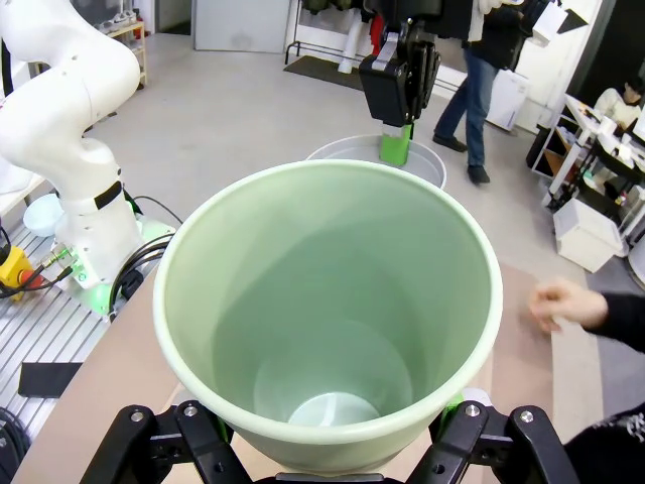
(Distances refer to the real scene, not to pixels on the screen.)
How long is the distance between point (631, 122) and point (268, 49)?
3.54m

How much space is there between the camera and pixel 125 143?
2.10 metres

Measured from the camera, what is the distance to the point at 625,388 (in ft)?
4.54

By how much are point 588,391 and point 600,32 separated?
3.09 m

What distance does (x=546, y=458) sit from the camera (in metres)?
0.07

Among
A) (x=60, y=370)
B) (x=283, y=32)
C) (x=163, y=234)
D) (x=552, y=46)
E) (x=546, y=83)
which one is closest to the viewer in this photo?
(x=60, y=370)

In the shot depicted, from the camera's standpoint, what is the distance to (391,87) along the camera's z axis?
8.96 inches

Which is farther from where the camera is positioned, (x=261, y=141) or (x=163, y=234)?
(x=261, y=141)

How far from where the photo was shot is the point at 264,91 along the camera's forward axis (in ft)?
9.28

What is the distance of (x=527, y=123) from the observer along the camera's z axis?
10.466ft

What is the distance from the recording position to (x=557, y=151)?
2452 millimetres

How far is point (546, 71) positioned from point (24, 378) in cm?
396.6

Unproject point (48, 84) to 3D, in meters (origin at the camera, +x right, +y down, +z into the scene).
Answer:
(-0.350, -0.209, 0.328)

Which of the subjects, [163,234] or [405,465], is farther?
[163,234]

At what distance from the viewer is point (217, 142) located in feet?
7.25

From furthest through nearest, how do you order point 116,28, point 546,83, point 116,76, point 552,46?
point 546,83 → point 552,46 → point 116,28 → point 116,76

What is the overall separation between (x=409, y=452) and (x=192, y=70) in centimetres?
356.4

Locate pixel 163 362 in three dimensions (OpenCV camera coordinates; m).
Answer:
(-0.191, 0.131, 0.385)

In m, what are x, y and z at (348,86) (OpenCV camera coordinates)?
(0.195, -1.519, 3.142)

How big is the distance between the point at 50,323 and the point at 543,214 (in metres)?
2.71

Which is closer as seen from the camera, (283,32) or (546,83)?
(546,83)

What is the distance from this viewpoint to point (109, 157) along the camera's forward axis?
478 millimetres

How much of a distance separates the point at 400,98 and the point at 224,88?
9.851ft
